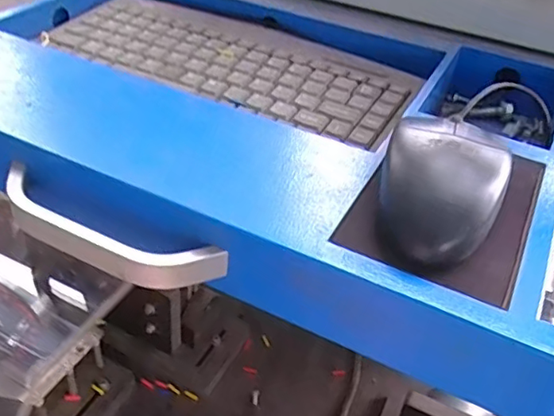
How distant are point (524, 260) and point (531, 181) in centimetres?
6.6

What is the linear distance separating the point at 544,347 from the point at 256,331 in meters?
0.482

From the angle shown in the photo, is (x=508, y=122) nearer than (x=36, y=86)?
No

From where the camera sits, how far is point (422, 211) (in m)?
0.263

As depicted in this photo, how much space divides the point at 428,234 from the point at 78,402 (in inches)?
17.97

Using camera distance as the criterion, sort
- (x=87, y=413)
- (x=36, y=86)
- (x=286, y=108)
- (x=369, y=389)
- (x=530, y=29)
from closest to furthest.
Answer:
(x=36, y=86), (x=286, y=108), (x=530, y=29), (x=87, y=413), (x=369, y=389)

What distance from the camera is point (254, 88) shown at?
0.416 meters

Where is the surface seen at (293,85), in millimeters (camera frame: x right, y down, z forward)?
(12, -90, 425)

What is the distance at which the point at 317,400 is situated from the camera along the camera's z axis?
61.6 centimetres

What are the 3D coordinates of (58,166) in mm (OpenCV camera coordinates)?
(-120, -23, 314)

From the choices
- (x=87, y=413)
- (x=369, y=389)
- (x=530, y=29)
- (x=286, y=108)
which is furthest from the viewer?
(x=369, y=389)

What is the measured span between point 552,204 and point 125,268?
22.2cm

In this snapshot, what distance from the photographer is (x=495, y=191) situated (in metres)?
0.266

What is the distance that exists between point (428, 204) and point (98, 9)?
14.44 inches

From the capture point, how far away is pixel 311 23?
490 millimetres

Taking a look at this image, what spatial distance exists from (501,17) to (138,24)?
29.2 centimetres

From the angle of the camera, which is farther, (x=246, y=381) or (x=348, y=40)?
(x=246, y=381)

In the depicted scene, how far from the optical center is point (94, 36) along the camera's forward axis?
1.528ft

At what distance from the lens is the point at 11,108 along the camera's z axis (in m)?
0.337

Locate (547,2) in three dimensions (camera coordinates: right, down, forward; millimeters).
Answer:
(202, -153, 438)

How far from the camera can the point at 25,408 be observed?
0.880 ft

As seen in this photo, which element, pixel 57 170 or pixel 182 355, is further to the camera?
pixel 182 355

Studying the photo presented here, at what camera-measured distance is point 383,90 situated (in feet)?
1.393
